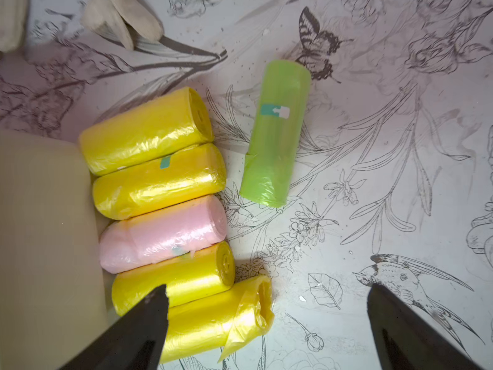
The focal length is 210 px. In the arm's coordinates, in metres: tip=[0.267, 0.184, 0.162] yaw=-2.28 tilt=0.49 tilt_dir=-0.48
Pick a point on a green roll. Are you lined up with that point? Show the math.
Green roll: pixel (275, 134)
Where the gripper would land: (286, 228)
Gap right in the image ≈ -0.008 m
Gap up in the image ≈ 0.092 m
Image right, in the arm's axes = (cos(yaw), sin(yaw)) = (cos(-2.28), sin(-2.28)) = (-0.651, -0.759)
Image up, in the arm's axes = (-sin(yaw), cos(yaw)) = (0.759, -0.651)
Move = gap right * image right + gap up * image up = -0.008 * (-0.651, -0.759) + 0.092 * (0.759, -0.651) = (0.075, -0.054) m
Target = tip + move = (0.267, 0.184) + (0.075, -0.054) = (0.342, 0.130) m
Length of the move = sqrt(0.075^2 + (-0.054)^2) = 0.092 m
Lined up (within 0.02 m)? 0.092 >= 0.02, so no
